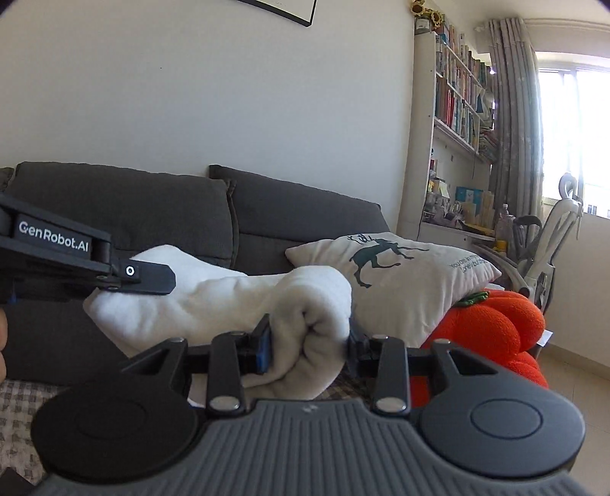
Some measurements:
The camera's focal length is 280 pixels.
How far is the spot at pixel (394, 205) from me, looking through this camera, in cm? 130.0 centimeters.
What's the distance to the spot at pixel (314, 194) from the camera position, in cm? 79.9 centimeters.
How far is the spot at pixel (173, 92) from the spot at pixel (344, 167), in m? 0.676 meters.
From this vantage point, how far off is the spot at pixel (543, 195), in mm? 1475 millimeters.
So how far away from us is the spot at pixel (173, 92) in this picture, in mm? 636 millimeters.
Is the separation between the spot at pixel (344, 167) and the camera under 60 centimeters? Nope.
